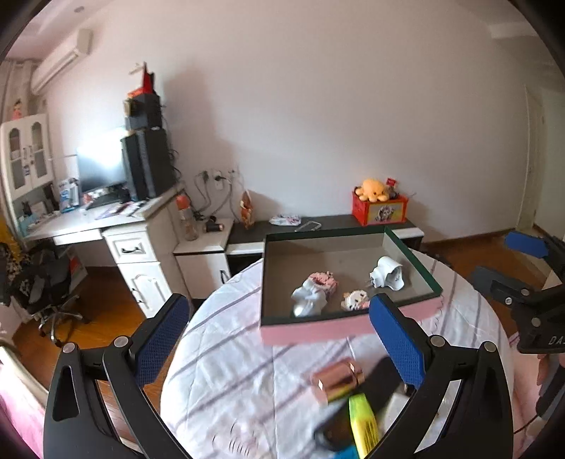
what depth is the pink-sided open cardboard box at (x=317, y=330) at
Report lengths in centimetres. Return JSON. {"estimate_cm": 26.4}
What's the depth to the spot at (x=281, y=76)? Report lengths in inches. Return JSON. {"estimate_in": 41.4}
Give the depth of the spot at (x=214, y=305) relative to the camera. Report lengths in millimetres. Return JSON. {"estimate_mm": 353}
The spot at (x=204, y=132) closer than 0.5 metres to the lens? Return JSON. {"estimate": false}
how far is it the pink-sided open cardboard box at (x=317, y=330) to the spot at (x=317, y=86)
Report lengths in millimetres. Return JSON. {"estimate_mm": 1309}
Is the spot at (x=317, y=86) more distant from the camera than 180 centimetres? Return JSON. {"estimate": false}
